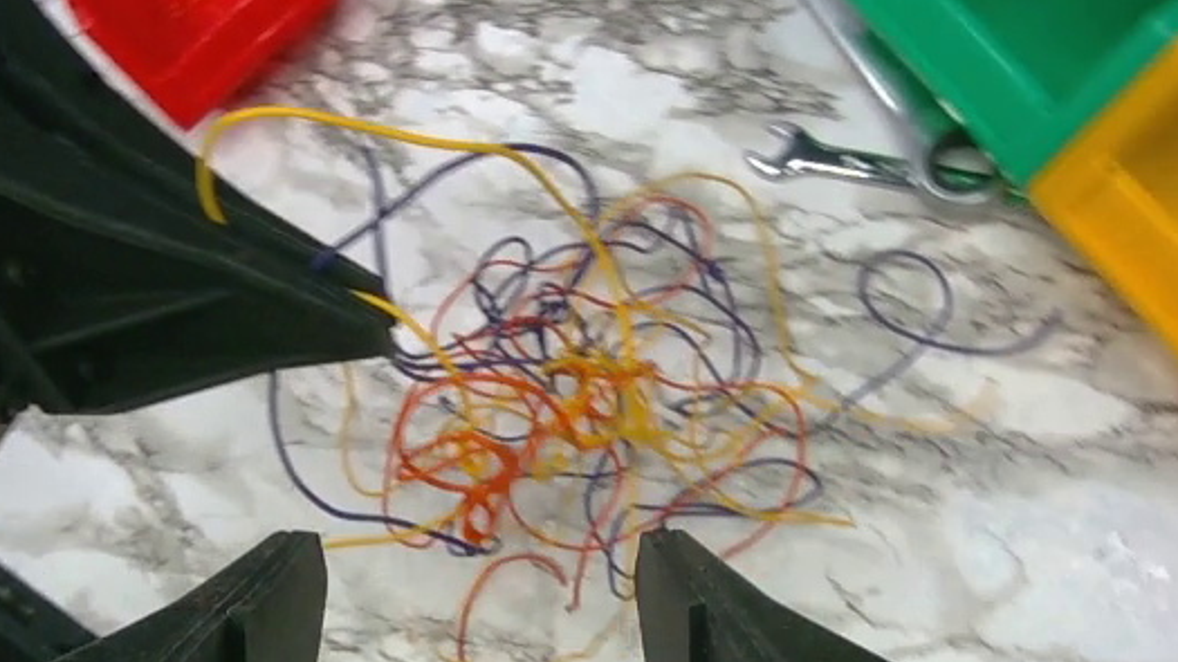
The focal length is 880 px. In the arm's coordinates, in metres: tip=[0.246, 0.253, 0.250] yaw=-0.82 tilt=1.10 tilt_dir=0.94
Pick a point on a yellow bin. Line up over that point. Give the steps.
Yellow bin: pixel (1134, 189)
Spot straight below the gripper: (703, 586)
Offset right in the image ≈ 0.156 m
Offset up in the image ≈ 0.121 m
Image right, in the arm's axes = (cos(yaw), sin(yaw)) = (cos(-0.82), sin(-0.82)) = (0.682, -0.731)
Image up, in the arm's axes = (-sin(yaw), cos(yaw)) = (0.731, 0.682)
Move = offset right × image right + offset up × image up = 0.156 × (0.682, -0.731) + 0.121 × (0.731, 0.682) = (0.195, -0.032) m
New position = tip + move = (0.246, 0.253) + (0.195, -0.032) = (0.441, 0.221) m
Length of the move = √(0.195² + (-0.032)²) = 0.198 m
Already lined up (within 0.02 m)? 0.198 ≥ 0.02, so no
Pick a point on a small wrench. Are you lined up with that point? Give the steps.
Small wrench: pixel (802, 155)
Spot straight below the gripper: (703, 586)
Offset right in the image ≈ 0.053 m
Offset up in the image ≈ 0.179 m
Image right, in the arm's axes = (cos(yaw), sin(yaw)) = (cos(-0.82), sin(-0.82)) = (0.682, -0.731)
Image up, in the arm's axes = (-sin(yaw), cos(yaw)) = (0.731, 0.682)
Move = offset right × image right + offset up × image up = 0.053 × (0.682, -0.731) + 0.179 × (0.731, 0.682) = (0.167, 0.083) m
New position = tip + move = (0.246, 0.253) + (0.167, 0.083) = (0.413, 0.336) m
Length of the move = √(0.167² + 0.083²) = 0.186 m
Lined up (within 0.02 m)? 0.186 ≥ 0.02, so no
